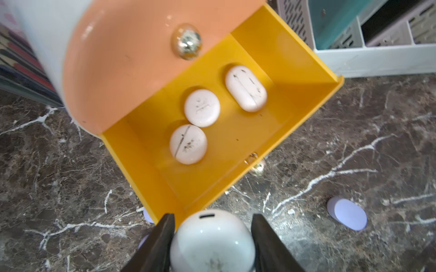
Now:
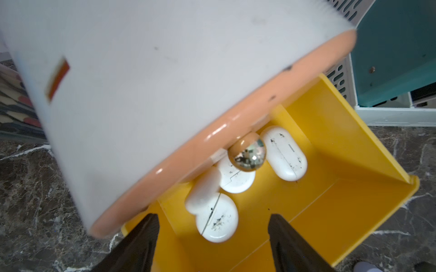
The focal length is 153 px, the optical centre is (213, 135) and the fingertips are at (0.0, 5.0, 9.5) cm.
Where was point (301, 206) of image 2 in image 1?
[264, 134]
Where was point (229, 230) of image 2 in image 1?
[199, 152]
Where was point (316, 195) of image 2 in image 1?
[278, 123]
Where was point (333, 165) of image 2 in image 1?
[290, 95]
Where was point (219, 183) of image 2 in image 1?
[188, 118]
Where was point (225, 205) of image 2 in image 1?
[194, 132]
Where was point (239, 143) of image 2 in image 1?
[177, 31]
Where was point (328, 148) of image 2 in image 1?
[284, 79]
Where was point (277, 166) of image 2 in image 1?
[240, 97]
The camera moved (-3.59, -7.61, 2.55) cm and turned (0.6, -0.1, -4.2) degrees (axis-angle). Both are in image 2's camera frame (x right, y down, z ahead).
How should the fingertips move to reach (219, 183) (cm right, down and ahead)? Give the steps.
Match in image 1: (188, 118)
Lens distortion: small
Without the rotation = (188, 118) rotated by (-0.6, 0.1, 4.2) degrees = (190, 118)
Shift in y = 118 − 183 = -65 px
Pixels from centre = 118 − 135 = -17 px
Depth = (focal length × move down − pixels from centre × move ahead) / shift = (153 × (-7.61) − (-17) × 2.55) / (-65) = (-1164.33 − (-43.35)) / (-65) = -1120.98 / (-65) = 17.2 cm
Right of the camera ≈ 0.7 cm
Down from the camera ≈ 5.1 cm
Offset = (right, down, depth) − fingertips = (0.7, 5.1, 17.2) − (0.0, 5.0, 9.5) = (0.7, 0.1, 7.7) cm
If I closed now, would that point be between the fingertips? no
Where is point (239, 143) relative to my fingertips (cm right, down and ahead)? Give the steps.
Match in image 1: (177, 31)
Lens distortion: small
Without the rotation = (177, 31) rotated by (-0.6, 0.1, 4.2) degrees = (185, 31)
Shift in y = 31 − 143 = -112 px
Pixels from centre = 31 − 135 = -104 px
Depth = (focal length × move down − pixels from centre × move ahead) / shift = (153 × (-7.61) − (-104) × 2.55) / (-112) = (-1164.33 − (-265.2)) / (-112) = -899.13 / (-112) = 8.0 cm
Right of the camera = (x − centre x) × depth / focal length = (239 − 213) × 8.0 / 153 = 1.4 cm
Down from the camera = (y − centre y) × depth / focal length = (143 − 135) × 8.0 / 153 = 0.4 cm
Offset = (right, down, depth) − fingertips = (1.4, 0.4, 8.0) − (0.0, 5.0, 9.5) = (1.4, -4.6, -1.5) cm
If I closed now, would that point be between the fingertips? no
